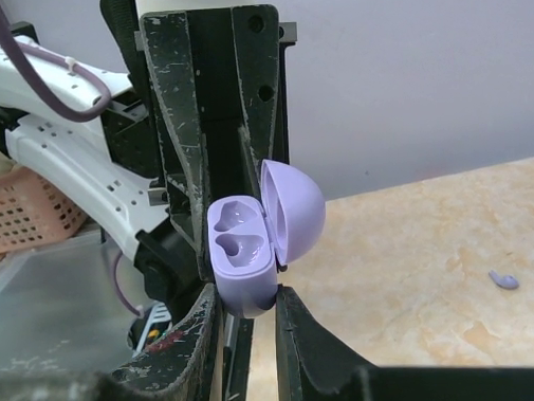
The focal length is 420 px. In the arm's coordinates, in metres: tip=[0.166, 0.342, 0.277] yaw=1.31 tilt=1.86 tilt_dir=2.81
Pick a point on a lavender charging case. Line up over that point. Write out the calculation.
Lavender charging case: at (254, 234)
Where the gripper would land: (257, 293)
Gap right in the image ≈ 0.005 m
Gap up in the image ≈ 0.002 m
Image right, in the arm's axes = (cos(yaw), sin(yaw)) = (cos(1.31), sin(1.31)) = (0.258, 0.966)
Image up, in the arm's axes = (-sin(yaw), cos(yaw)) = (-0.966, 0.258)
Move = gap right × image right + gap up × image up = 0.005 × (0.258, 0.966) + 0.002 × (-0.966, 0.258) = (-0.001, 0.005) m
Target = tip + move = (0.166, 0.342) + (-0.001, 0.005) = (0.165, 0.347) m
Distance to move = √((-0.001)² + 0.005²) = 0.005 m
Already lined up (within 0.02 m)? 0.005 < 0.02, so yes
